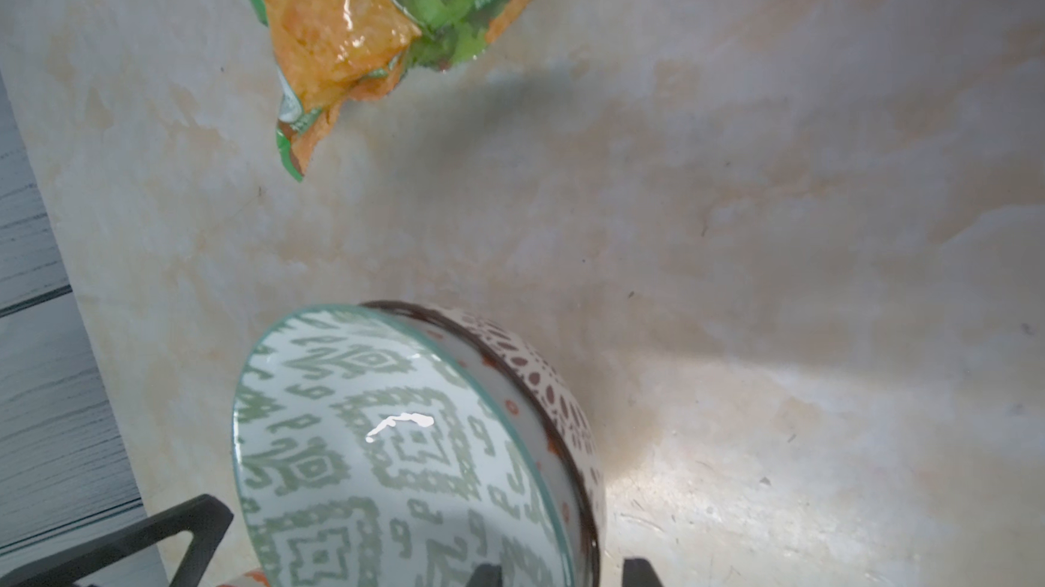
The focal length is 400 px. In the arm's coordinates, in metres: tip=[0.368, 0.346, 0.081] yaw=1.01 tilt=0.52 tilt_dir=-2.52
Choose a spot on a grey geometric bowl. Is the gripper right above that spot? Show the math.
Grey geometric bowl: pixel (370, 457)
Where the gripper would land: (639, 437)
Gap right in the picture ≈ -0.075 m
Gap up in the picture ≈ 0.000 m
Picture right, in the arm's axes = (cos(yaw), sin(yaw)) = (cos(1.01), sin(1.01)) = (0.532, 0.847)
Picture up, in the arm's axes = (-sin(yaw), cos(yaw)) = (-0.847, 0.532)
Move = gap right × picture right + gap up × picture up = -0.075 × (0.532, 0.847) + 0.000 × (-0.847, 0.532) = (-0.040, -0.064) m
Goal = tip + move = (0.368, 0.346) + (-0.040, -0.064) = (0.328, 0.282) m
Length of the move = √((-0.040)² + (-0.064)²) = 0.075 m
Lined up (within 0.02 m)? 0.075 ≥ 0.02, so no
